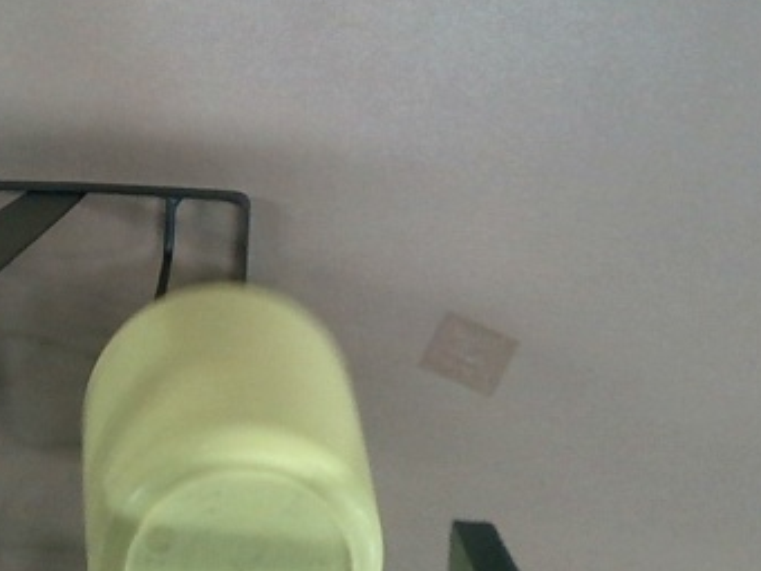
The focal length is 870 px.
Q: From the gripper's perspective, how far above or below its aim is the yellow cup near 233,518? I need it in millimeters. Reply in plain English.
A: Around 7 mm up, I think.
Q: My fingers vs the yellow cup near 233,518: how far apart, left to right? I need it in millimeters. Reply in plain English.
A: Estimate: 6 mm right.
